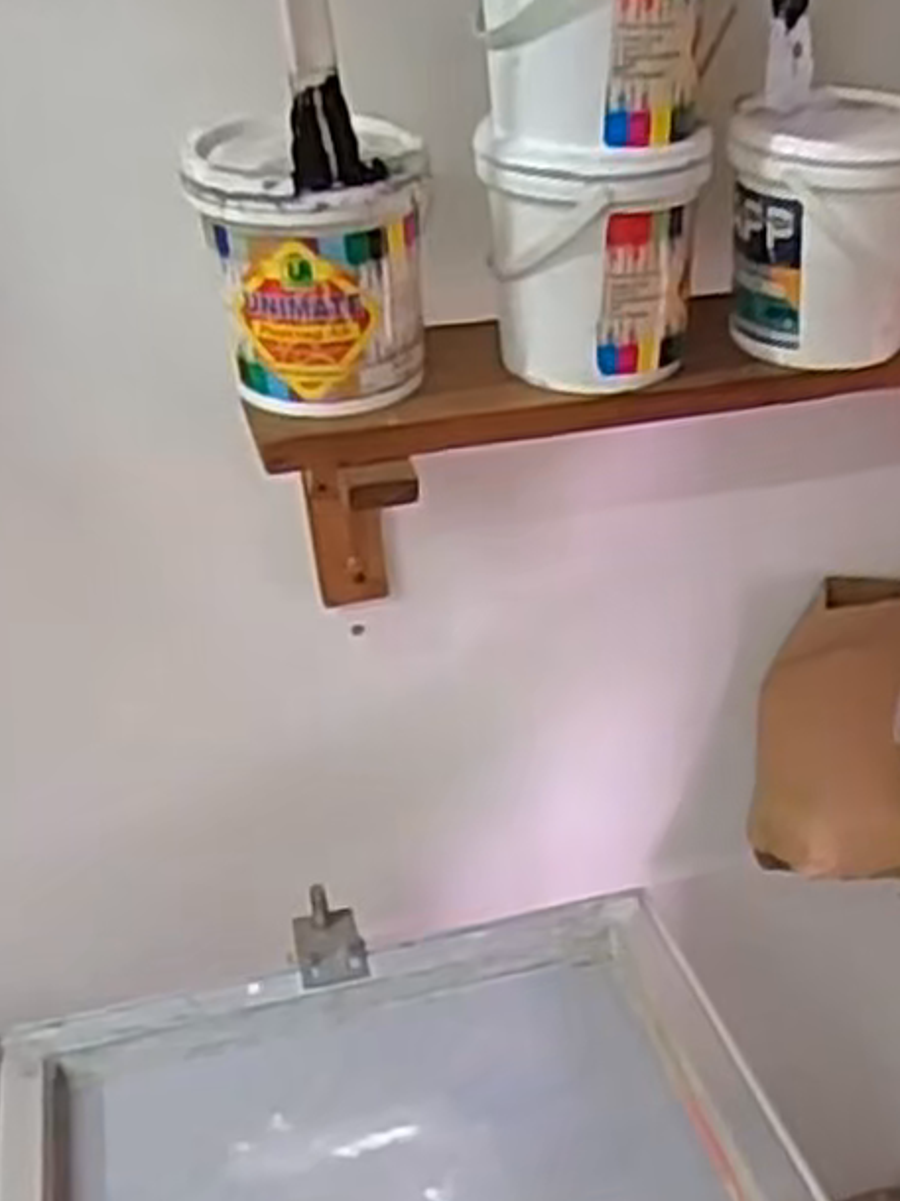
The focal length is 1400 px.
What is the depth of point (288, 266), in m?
0.702
